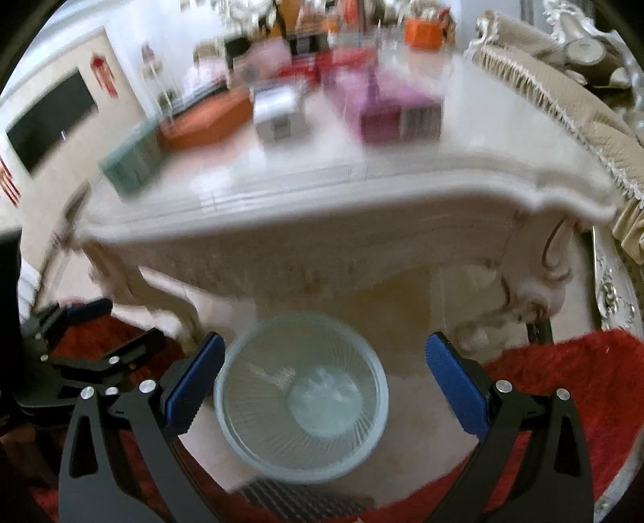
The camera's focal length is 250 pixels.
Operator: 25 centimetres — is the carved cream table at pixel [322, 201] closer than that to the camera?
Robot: Yes.
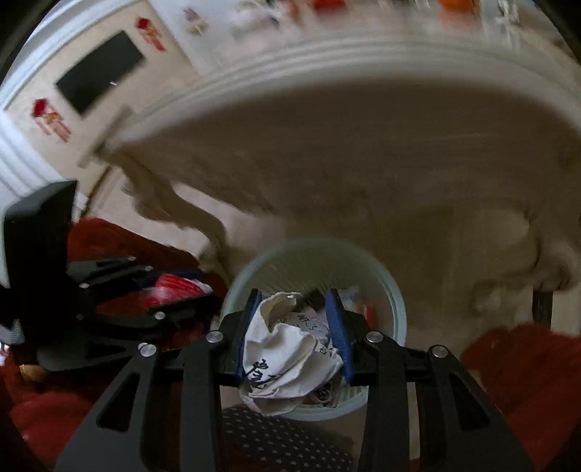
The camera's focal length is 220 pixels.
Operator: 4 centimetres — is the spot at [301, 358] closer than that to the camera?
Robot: No.
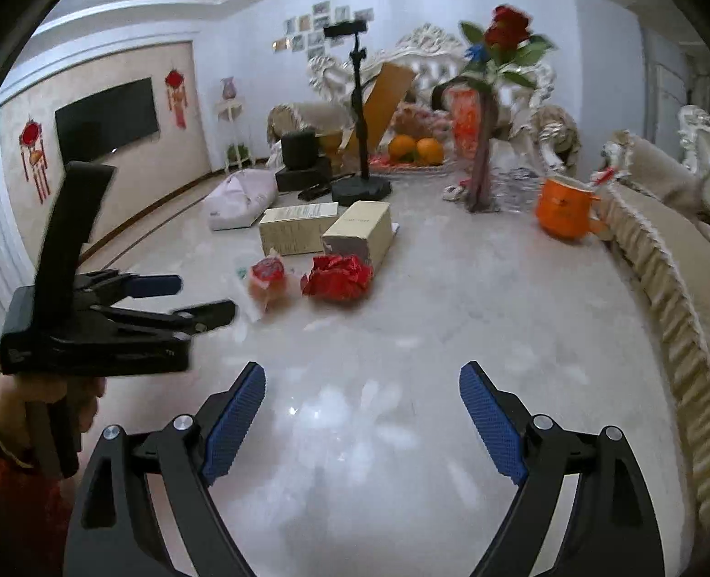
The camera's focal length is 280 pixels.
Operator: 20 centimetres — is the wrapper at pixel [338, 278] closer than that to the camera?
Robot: No.
